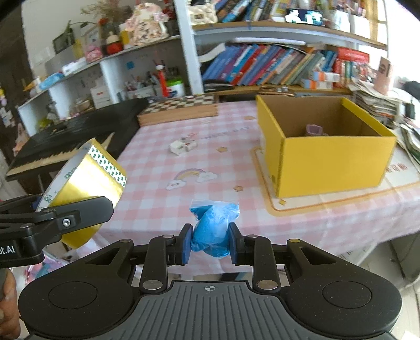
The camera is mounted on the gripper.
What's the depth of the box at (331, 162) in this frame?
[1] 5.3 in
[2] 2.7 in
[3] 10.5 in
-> 3
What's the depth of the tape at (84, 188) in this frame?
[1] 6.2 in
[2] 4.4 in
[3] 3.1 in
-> 2
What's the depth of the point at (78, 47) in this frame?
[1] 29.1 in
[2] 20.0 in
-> 1
